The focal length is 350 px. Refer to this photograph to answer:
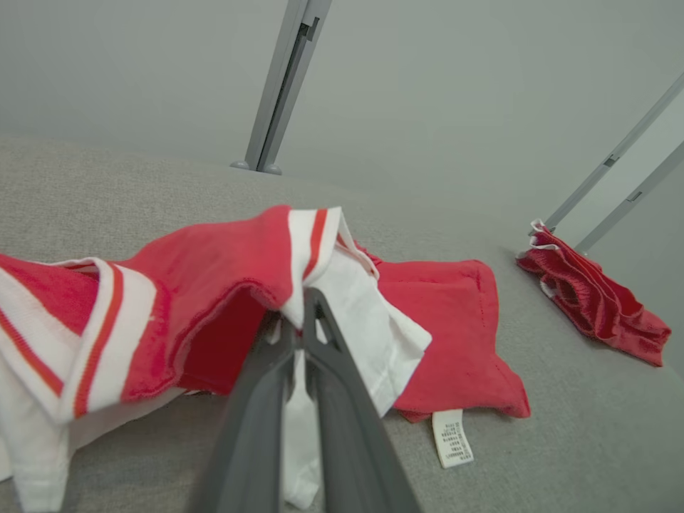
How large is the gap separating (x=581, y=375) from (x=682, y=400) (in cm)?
18.2

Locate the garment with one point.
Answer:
[207,263]

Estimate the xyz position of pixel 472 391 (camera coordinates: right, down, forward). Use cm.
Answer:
(8.1, 8.4, 22.1)

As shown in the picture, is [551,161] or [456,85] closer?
[456,85]

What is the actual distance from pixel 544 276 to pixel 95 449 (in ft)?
1.517

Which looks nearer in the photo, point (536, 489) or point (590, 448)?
point (536, 489)

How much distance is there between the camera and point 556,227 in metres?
1.223

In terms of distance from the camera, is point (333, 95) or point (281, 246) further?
point (333, 95)

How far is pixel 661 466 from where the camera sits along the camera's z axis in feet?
0.966

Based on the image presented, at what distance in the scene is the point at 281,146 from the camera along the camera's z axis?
0.699 meters

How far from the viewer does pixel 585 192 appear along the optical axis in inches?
45.47

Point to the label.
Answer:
(452,437)

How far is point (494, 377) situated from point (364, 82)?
23.66 inches

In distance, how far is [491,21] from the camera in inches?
27.03

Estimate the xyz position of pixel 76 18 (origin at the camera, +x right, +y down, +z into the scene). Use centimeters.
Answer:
(-34.8, -31.7, 42.8)

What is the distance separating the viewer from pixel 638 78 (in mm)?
924

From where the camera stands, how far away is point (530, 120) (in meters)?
0.891

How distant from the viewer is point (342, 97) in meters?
0.678

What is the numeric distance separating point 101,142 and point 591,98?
3.575ft
